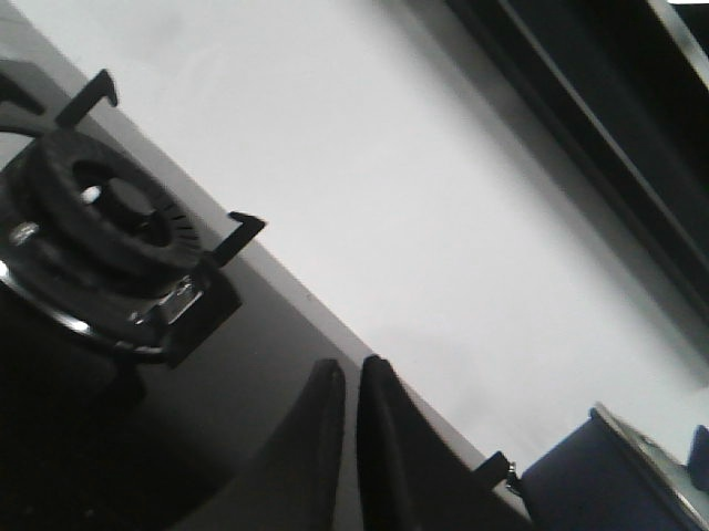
From the viewpoint of this photo, pixel (525, 276) is 637 millimetres away.
In terms of distance to the camera, between pixel (307, 99) and pixel (606, 394) the larger belongs to pixel (606, 394).
Seen from the camera, pixel (450, 370) lies at a depth of 663 millimetres.
The distance separating pixel (380, 341) and pixel (307, 99) is roughly 288 millimetres.
The depth of pixel (668, 87) is 550 millimetres.
The camera is separated from pixel (380, 341) by 646 millimetres.
